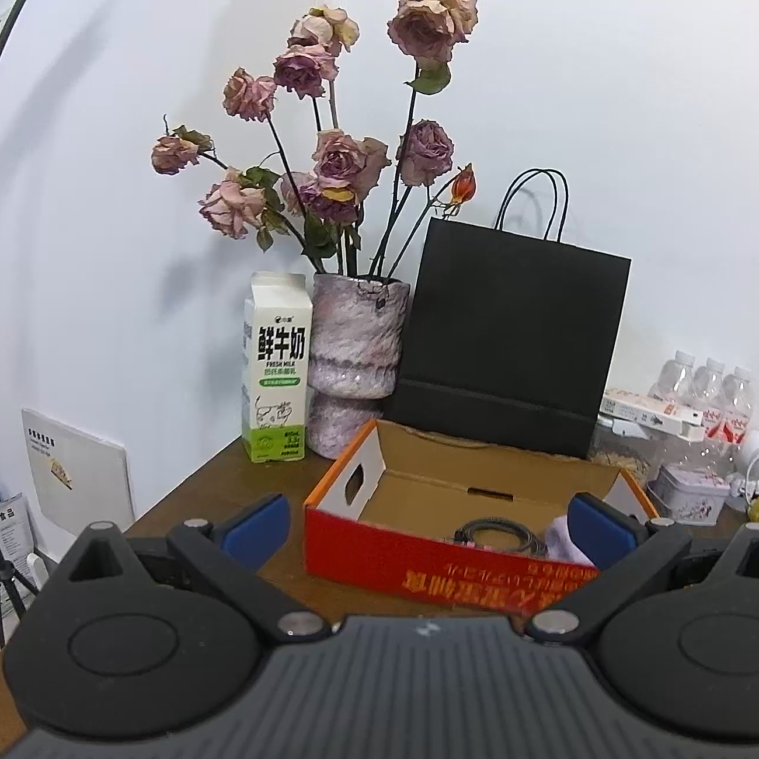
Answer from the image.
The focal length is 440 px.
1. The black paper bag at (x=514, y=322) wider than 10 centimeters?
Yes.
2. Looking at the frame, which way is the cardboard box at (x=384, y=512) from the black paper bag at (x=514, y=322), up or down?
down
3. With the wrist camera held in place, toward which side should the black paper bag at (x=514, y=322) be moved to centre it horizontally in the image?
left
